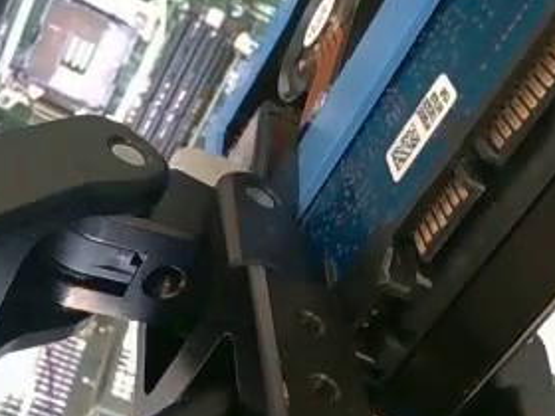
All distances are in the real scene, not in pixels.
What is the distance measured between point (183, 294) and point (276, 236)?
0.051 feet

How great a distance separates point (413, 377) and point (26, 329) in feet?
0.168

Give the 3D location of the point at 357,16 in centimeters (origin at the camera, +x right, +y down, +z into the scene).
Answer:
(1.5, -3.6, 14.7)

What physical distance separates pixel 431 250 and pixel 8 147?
55 millimetres

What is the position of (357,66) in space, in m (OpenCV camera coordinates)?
(0.014, -0.024, 0.133)

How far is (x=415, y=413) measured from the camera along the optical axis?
4.20 inches

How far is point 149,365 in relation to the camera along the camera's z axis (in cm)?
10.9

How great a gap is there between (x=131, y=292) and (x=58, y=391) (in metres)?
0.383

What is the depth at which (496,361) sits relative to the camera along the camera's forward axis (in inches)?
3.98

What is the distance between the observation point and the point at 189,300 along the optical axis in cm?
11.2

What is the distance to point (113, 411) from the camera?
0.454 metres

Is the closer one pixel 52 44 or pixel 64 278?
pixel 64 278

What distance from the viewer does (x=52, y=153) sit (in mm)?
100

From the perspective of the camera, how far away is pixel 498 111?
0.320 ft

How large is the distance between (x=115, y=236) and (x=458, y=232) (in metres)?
0.045

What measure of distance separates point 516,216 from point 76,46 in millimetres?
401

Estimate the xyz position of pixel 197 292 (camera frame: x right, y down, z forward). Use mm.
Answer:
(-11, 12, 112)

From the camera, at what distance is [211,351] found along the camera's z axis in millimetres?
96

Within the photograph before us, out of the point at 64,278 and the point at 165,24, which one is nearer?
the point at 64,278

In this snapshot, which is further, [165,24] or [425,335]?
[165,24]

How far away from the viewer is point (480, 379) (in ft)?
0.337
